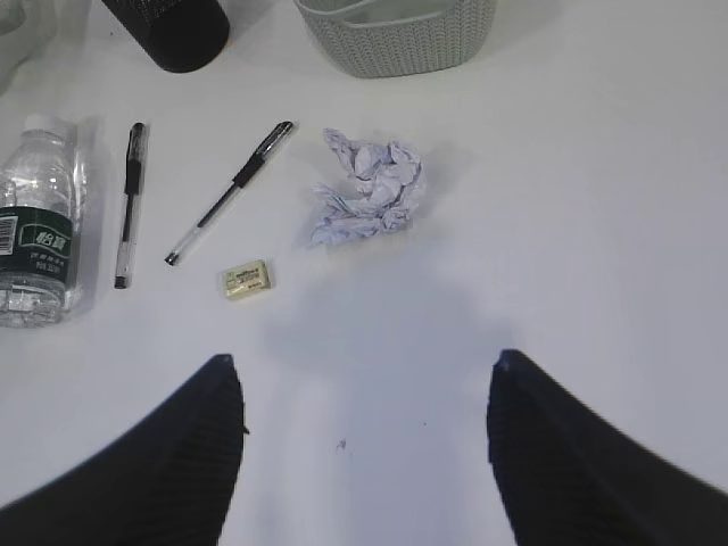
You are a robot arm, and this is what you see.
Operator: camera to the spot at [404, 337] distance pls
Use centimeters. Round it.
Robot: The camera is 39 centimeters from the spot at [404, 337].
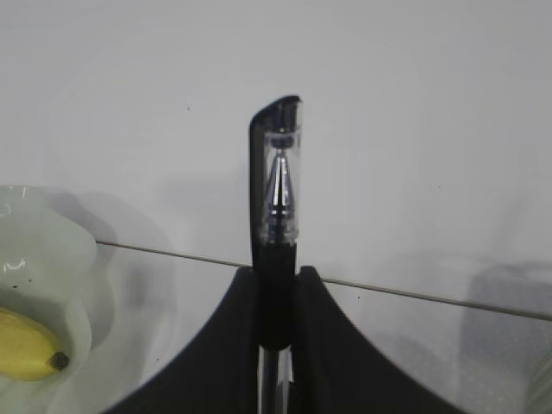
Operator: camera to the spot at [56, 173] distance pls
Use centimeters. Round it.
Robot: The camera is 40 centimeters from the spot at [56, 173].
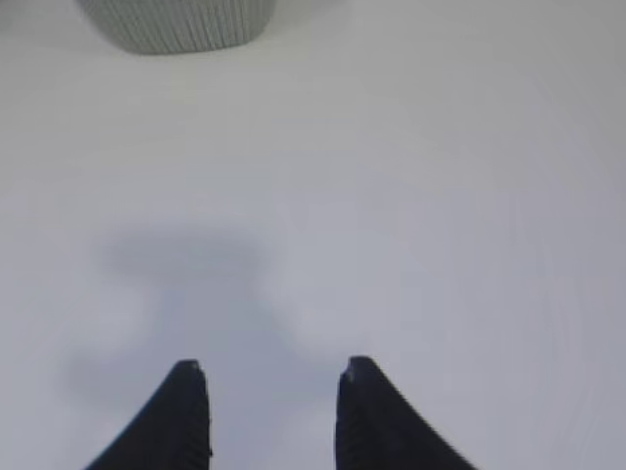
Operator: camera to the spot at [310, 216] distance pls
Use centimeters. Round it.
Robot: The camera is 44 centimeters from the spot at [310, 216].
